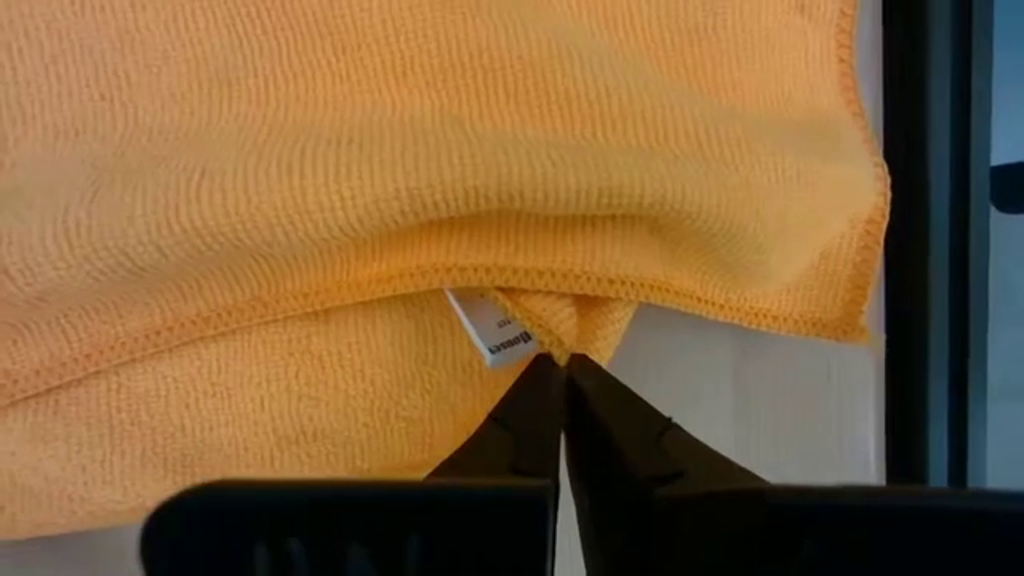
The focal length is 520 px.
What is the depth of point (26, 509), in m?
0.11
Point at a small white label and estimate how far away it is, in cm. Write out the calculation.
Pixel: (487, 327)
Edge pixels: (473, 288), (517, 360)
Apparent size = √((517 - 473)² + (360 - 288)²) = 84 px
True size ≈ 1.8 cm
Depth = focal length × true size / apparent size = 520 × 1.8 / 84 = 11.1 cm
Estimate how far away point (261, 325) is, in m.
0.11
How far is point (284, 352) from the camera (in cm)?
11.1
